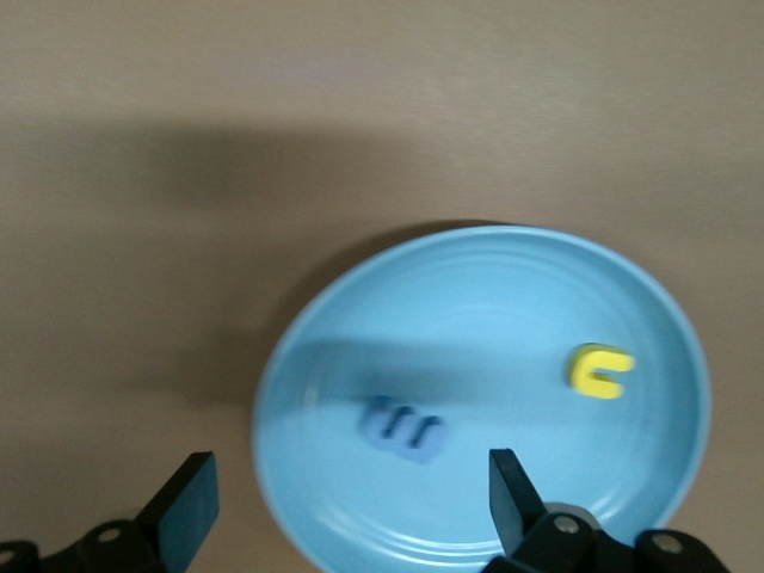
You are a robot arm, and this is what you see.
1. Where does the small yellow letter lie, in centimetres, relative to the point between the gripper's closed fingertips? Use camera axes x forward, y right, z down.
4.1, 10.2, -2.8
